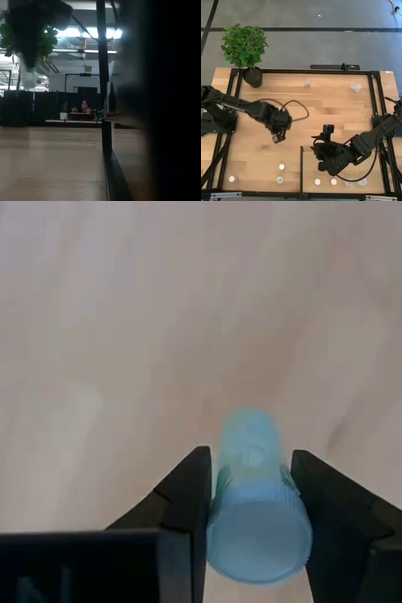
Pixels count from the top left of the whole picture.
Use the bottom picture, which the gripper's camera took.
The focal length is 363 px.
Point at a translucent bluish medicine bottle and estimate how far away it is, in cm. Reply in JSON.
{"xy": [252, 497], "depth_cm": 7.8}
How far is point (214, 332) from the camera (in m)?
0.217
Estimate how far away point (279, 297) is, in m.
0.213
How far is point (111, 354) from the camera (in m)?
0.219
